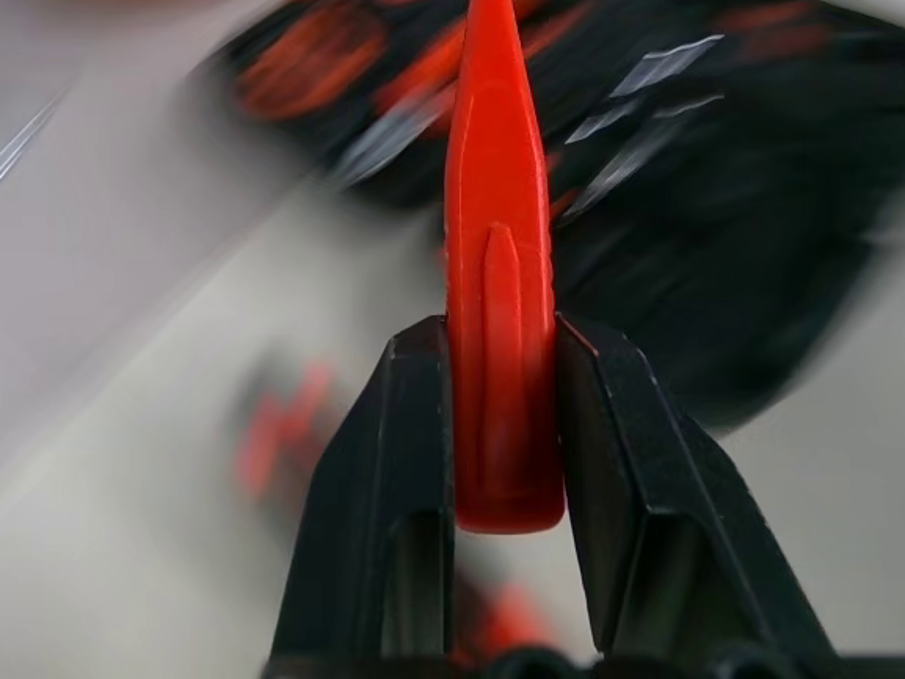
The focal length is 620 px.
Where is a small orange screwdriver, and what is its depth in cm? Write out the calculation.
Position in the image: (499, 319)
Opposite edges: (445, 247), (552, 241)
Apparent size = sqrt((552 - 445)**2 + (247 - 241)**2) = 107 px
Actual size ~ 1.7 cm
Depth = focal length * actual size / apparent size = 620 * 1.7 / 107 = 9.9 cm
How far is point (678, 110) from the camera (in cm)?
26.5
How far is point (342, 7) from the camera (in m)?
0.304
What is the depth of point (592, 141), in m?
0.256
